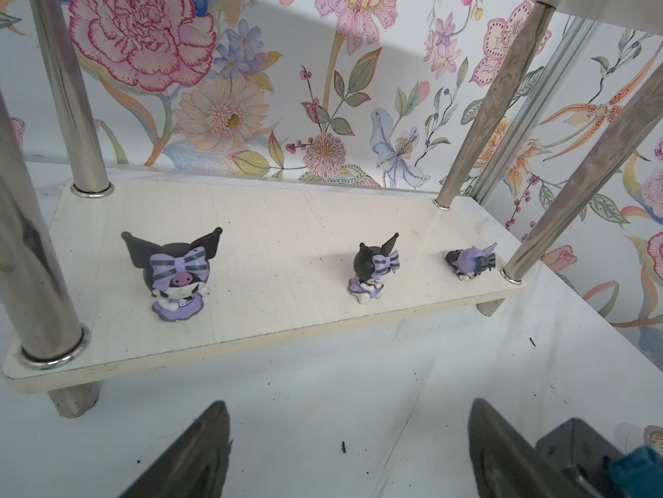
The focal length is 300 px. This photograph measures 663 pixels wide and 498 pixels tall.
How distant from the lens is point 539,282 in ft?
1.785

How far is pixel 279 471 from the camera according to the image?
0.229m

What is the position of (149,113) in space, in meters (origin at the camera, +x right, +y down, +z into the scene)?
(-0.261, -0.183, 0.453)

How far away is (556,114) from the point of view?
25.52 inches

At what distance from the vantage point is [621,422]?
0.353m

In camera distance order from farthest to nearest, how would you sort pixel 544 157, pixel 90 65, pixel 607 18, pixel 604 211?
pixel 544 157
pixel 604 211
pixel 90 65
pixel 607 18

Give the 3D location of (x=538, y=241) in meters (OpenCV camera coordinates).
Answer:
(0.257, -0.009, 0.356)

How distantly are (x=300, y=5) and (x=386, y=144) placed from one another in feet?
0.941

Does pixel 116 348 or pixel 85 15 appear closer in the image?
pixel 116 348

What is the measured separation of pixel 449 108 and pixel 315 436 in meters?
0.636

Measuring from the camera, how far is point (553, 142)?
0.655 meters

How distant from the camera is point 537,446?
0.641ft

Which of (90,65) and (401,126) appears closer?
(90,65)

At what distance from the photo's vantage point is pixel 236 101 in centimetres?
48.6

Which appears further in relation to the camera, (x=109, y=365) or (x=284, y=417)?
(x=284, y=417)

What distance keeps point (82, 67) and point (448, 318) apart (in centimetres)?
56.2

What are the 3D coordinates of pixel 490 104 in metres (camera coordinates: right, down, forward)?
(0.224, -0.189, 0.406)

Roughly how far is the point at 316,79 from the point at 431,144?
31.4 cm

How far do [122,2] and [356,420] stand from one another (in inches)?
20.16

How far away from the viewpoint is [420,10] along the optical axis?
495 mm

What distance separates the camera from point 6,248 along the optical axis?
0.137 meters

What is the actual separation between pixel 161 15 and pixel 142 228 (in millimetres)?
290

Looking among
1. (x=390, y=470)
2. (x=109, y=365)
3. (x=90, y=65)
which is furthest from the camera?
(x=90, y=65)
